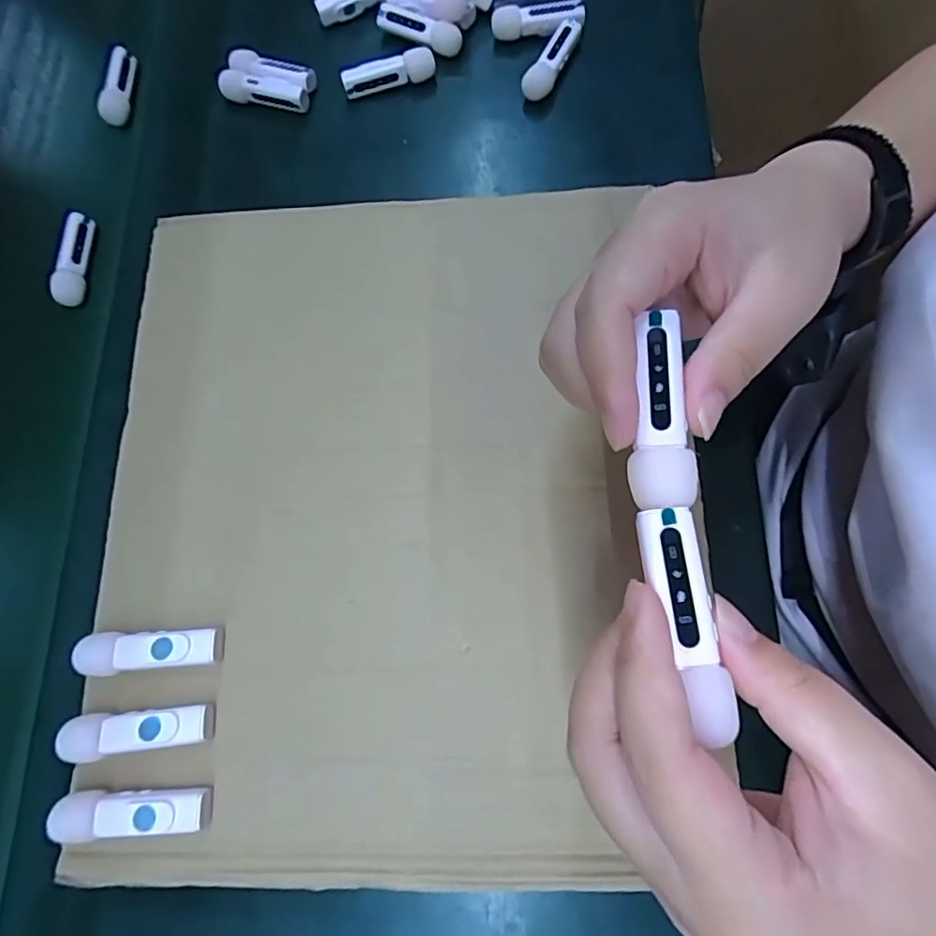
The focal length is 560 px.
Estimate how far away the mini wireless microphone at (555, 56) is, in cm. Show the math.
Opposite edges: (578, 21), (526, 99)
Real span across the line of sight ≈ 6.7 cm
Span in pixels = √((578 - 526)² + (99 - 21)²) = 94 px
Distance from the camera = focal length · real span / span in pixels = 560 · 6.7 / 94 = 39.9 cm
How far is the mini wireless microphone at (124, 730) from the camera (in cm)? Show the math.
Opposite edges: (54, 744), (212, 721)
Real span across the line of sight ≈ 7.1 cm
Span in pixels = √((212 - 54)² + (744 - 721)²) = 160 px
Distance from the camera = focal length · real span / span in pixels = 560 · 7.1 / 160 = 24.9 cm
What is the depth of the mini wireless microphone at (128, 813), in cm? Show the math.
Opposite edges: (46, 821), (210, 806)
Real span across the line of sight ≈ 7.1 cm
Span in pixels = √((210 - 46)² + (821 - 806)²) = 165 px
Distance from the camera = focal length · real span / span in pixels = 560 · 7.1 / 165 = 24.1 cm
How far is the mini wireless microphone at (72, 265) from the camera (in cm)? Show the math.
Opposite edges: (79, 212), (64, 307)
Real span across the line of sight ≈ 6.7 cm
Span in pixels = √((79 - 64)² + (307 - 212)²) = 96 px
Distance from the camera = focal length · real span / span in pixels = 560 · 6.7 / 96 = 39.1 cm
